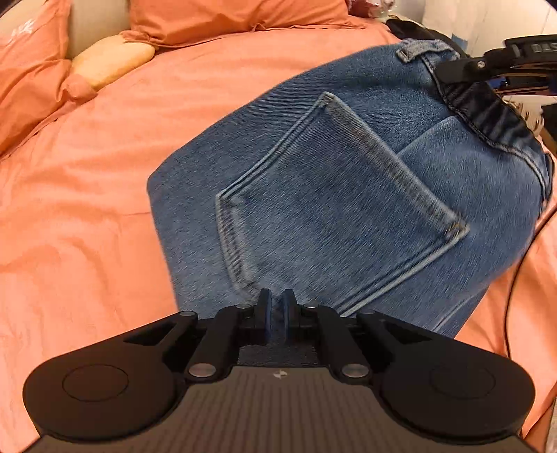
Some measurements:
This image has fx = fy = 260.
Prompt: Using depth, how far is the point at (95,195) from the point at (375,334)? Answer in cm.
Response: 31.8 cm.

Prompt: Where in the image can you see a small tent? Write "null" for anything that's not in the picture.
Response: null

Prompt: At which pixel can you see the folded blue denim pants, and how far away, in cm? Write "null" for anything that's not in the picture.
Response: (331,194), 14.0 cm

